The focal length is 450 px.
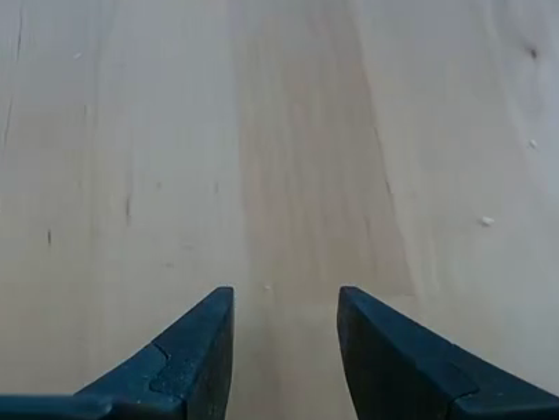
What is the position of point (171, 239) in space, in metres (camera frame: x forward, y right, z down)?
(0.131, -0.032, 0.009)

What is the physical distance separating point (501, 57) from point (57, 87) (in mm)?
159

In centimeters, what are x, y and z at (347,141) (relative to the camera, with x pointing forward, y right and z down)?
(15.1, 2.2, -2.2)

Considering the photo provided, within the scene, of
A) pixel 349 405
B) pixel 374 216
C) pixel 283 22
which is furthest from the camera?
pixel 283 22

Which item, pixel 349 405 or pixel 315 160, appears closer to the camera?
pixel 349 405

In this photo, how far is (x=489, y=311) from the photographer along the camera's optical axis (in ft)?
0.438

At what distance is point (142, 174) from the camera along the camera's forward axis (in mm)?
138

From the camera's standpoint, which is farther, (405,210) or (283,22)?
(283,22)

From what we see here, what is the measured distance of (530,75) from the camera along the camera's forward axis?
0.170 meters

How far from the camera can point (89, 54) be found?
153 mm

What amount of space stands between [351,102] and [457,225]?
0.053 m

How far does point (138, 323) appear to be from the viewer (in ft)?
0.396

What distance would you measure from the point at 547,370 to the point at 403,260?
0.049 metres

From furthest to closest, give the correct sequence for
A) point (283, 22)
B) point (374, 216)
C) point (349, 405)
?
point (283, 22)
point (374, 216)
point (349, 405)

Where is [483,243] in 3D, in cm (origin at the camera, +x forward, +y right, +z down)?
(14.2, 6.2, 1.0)

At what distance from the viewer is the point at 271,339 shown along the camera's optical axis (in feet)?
0.405

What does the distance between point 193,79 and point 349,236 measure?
7.5 cm

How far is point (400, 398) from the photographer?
7.3cm

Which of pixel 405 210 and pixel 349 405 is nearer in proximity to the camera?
pixel 349 405

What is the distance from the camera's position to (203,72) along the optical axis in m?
0.155

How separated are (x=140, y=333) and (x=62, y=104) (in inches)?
3.20

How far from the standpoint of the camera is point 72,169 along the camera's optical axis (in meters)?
0.136

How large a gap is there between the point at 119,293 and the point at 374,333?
75 millimetres
